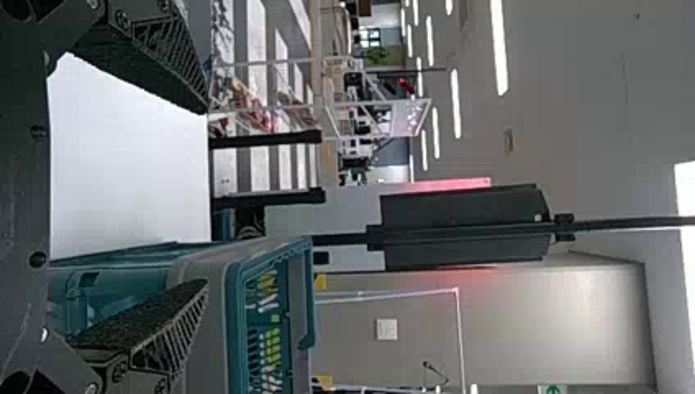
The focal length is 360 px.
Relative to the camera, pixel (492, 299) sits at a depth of 2.158 metres.
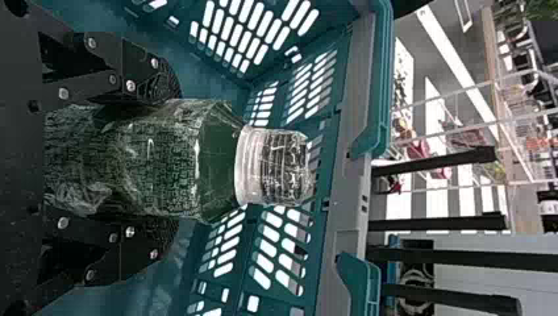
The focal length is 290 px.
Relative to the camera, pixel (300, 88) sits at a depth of 0.336 metres.
